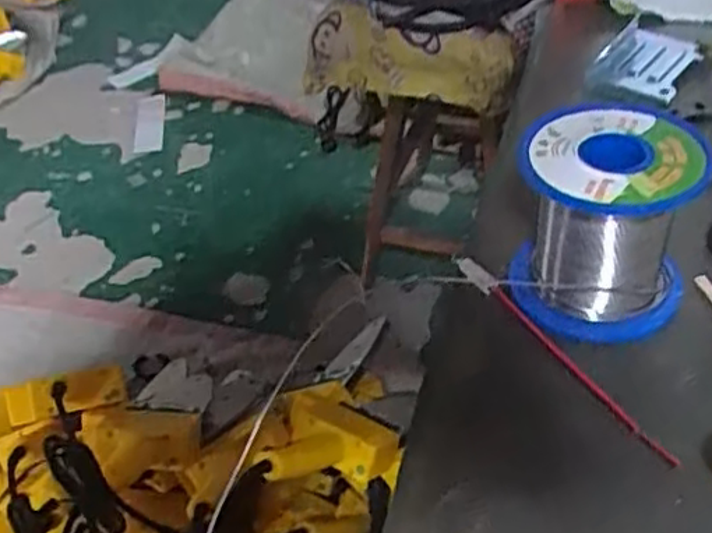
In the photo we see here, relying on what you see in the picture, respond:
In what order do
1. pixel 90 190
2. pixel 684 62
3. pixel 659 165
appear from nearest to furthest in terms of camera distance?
1. pixel 659 165
2. pixel 684 62
3. pixel 90 190

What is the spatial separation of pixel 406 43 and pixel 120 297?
75.1 centimetres

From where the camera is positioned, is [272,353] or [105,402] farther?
[272,353]

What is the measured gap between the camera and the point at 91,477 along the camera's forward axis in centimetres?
75.4

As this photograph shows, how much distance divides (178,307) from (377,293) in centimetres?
35.9

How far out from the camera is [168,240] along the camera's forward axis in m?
1.668

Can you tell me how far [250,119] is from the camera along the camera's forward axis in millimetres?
1952

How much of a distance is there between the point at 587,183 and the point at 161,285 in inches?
50.70

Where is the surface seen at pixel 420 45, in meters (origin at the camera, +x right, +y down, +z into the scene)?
(0.080, -0.273, 1.023)

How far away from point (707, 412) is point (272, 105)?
172.7 cm

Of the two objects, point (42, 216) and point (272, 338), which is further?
point (42, 216)

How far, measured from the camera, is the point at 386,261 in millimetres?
1452

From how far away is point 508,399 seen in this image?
11.48 inches

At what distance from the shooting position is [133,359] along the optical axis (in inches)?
53.58

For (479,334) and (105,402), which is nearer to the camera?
(479,334)

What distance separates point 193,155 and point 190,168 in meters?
0.033

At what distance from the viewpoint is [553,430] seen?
0.923ft

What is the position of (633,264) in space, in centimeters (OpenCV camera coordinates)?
(10.1, -0.1, 30.2)

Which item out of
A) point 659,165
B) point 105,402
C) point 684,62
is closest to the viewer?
point 659,165

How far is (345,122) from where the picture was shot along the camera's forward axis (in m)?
1.851

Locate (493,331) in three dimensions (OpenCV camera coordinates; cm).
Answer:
(5.2, 2.5, 31.3)

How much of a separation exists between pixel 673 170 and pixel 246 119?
5.657ft

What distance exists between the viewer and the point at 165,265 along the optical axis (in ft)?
5.046
